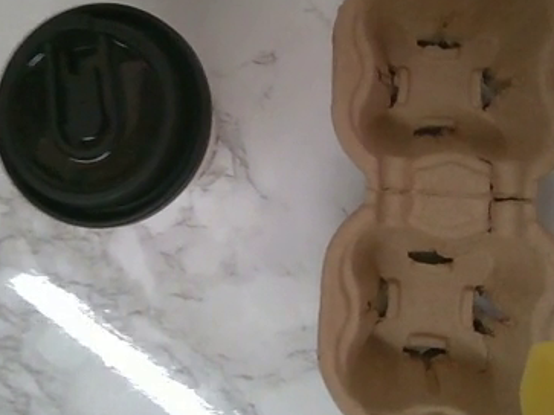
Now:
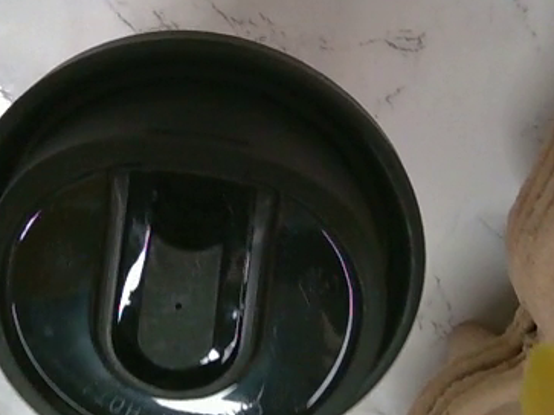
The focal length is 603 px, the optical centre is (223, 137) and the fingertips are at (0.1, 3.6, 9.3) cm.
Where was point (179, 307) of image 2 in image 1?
[82, 103]
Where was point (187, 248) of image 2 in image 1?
[79, 74]
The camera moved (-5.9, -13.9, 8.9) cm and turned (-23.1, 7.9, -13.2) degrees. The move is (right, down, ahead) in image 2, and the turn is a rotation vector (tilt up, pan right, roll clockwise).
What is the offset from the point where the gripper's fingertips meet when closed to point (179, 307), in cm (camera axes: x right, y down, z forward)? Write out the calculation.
Match in image 1: (82, 103)
Lens distortion: small
With the camera's turn undone = (82, 103) rotated by (23.1, -7.9, 13.2) degrees = (11, -218)
Disparity in y = -218 - 307 = -525 px
Pixels from centre = -218 - 137 = -355 px
Depth = (focal length * move down - pixels from centre * move ahead) / disparity = (603 * (-13.9) - (-355) * 8.9) / (-525) = (-8381.7 - (-3159.5)) / (-525) = -5222.2 / (-525) = 9.9 cm
Right of the camera = (x - centre x) * depth / focal length = (179 - 223) * 9.9 / 603 = -0.7 cm
Down from the camera = (y - centre y) * depth / focal length = (307 - 137) * 9.9 / 603 = 2.8 cm
Offset = (right, down, depth) - fingertips = (-0.7, 2.8, 9.9) - (0.1, 3.6, 9.3) = (-0.8, -0.8, 0.6) cm
Between the fingers? maybe
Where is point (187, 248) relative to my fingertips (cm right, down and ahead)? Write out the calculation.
Match in image 1: (79, 74)
Lens distortion: small
With the camera's turn undone = (79, 74) rotated by (23.1, -7.9, 13.2) degrees = (11, -258)
Disparity in y = -258 - 248 = -506 px
Pixels from centre = -258 - 137 = -395 px
Depth = (focal length * move down - pixels from centre * move ahead) / disparity = (603 * (-13.9) - (-395) * 8.9) / (-506) = (-8381.7 - (-3515.5)) / (-506) = -4866.2 / (-506) = 9.6 cm
Right of the camera = (x - centre x) * depth / focal length = (187 - 223) * 9.6 / 603 = -0.6 cm
Down from the camera = (y - centre y) * depth / focal length = (248 - 137) * 9.6 / 603 = 1.8 cm
Offset = (right, down, depth) - fingertips = (-0.6, 1.8, 9.6) - (0.1, 3.6, 9.3) = (-0.7, -1.8, 0.3) cm
Between the fingers? maybe
